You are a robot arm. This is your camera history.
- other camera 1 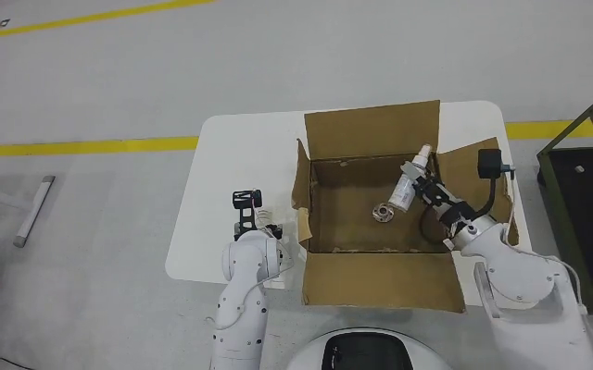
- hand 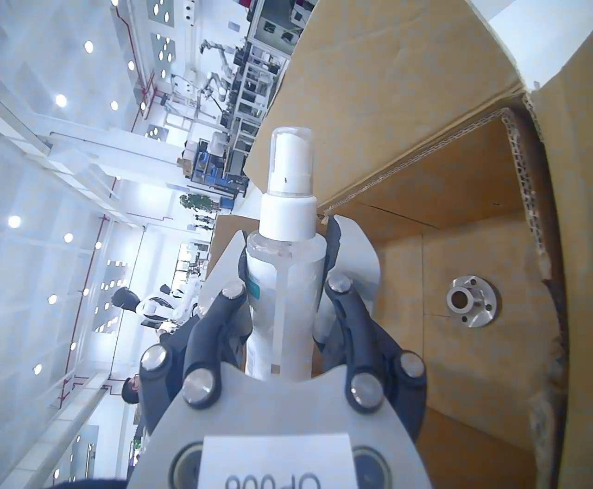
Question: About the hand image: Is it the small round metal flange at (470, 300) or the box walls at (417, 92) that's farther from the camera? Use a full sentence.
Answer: Measured from the camera, the farther of the small round metal flange at (470, 300) and the box walls at (417, 92) is the small round metal flange.

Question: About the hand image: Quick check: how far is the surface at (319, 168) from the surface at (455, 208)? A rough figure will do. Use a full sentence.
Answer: The surface at (455, 208) lies at a distance from the surface at (319, 168) of about 15 centimetres.

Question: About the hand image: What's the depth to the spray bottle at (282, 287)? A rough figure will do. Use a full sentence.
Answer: The camera sees the spray bottle at (282, 287) at a depth of 10 centimetres.

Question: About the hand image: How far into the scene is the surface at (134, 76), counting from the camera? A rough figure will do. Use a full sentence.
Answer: The estimated depth of the surface at (134, 76) from the camera is 576 centimetres.

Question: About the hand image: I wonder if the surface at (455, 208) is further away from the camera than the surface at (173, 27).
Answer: no

